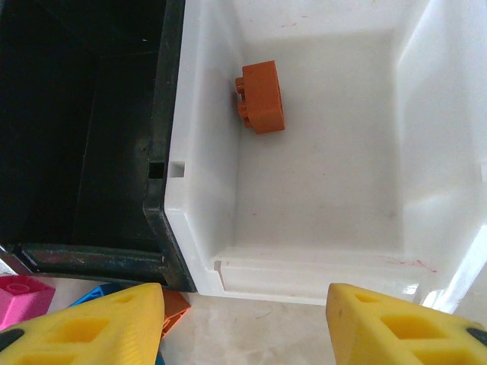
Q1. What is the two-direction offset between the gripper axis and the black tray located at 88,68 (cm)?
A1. The sideways and vertical offset from the gripper's axis to the black tray located at 88,68 is 11.9 cm left and 5.5 cm up.

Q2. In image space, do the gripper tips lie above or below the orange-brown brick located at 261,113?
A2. In the camera image, the gripper tips are below the orange-brown brick located at 261,113.

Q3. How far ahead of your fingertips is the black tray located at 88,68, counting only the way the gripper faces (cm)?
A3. Still 17.5 cm.

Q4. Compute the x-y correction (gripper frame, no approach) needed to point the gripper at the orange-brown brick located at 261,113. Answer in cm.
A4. Move the gripper 1.0 cm right and 3.5 cm up.

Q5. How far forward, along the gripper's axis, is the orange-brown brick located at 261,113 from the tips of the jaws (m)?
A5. 0.101 m in the pointing direction.

